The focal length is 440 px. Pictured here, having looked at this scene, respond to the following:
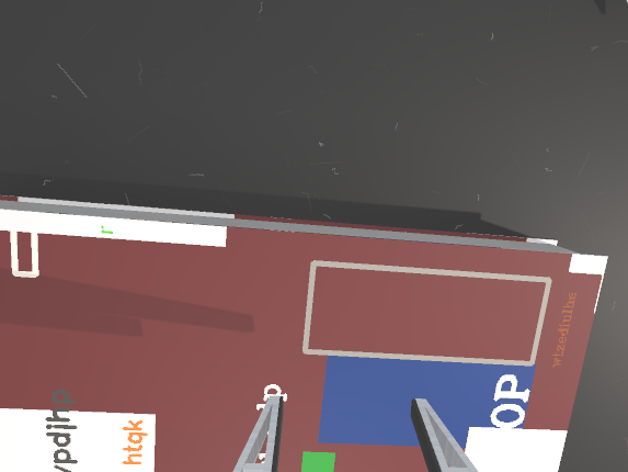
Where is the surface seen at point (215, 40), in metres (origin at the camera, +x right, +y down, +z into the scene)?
(-0.032, -0.063, 0.143)

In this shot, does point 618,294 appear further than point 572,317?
Yes

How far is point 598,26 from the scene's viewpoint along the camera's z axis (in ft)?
0.501

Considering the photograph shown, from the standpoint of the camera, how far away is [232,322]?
0.134 meters

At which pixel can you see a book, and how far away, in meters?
(241, 318), 0.134 meters

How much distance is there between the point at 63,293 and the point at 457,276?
11.8cm

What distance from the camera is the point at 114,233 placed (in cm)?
12.6

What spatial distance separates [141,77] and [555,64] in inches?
5.46

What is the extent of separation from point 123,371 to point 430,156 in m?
0.123

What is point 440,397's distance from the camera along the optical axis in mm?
145

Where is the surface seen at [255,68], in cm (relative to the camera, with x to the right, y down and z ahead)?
(-1.9, -5.5, 14.6)

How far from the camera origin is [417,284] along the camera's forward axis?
0.137m

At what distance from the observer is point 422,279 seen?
0.136 m

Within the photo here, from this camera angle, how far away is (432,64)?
5.92 inches

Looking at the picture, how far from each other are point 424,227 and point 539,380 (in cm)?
6.3

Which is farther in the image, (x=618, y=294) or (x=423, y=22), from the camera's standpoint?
(x=618, y=294)

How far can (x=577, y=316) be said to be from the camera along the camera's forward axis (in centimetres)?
14.3
